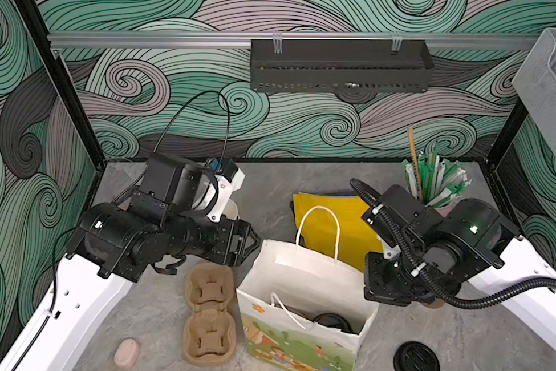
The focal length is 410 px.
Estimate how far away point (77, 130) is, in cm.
115.6
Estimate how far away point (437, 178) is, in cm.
94.8
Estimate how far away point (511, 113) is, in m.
1.135
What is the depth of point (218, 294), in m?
0.921
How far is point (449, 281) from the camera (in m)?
0.869
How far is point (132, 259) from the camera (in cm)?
43.8
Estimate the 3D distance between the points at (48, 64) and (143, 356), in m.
0.717
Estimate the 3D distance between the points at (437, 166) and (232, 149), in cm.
58.3
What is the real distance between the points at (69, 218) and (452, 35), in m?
1.072
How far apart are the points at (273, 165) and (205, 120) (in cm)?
23.8
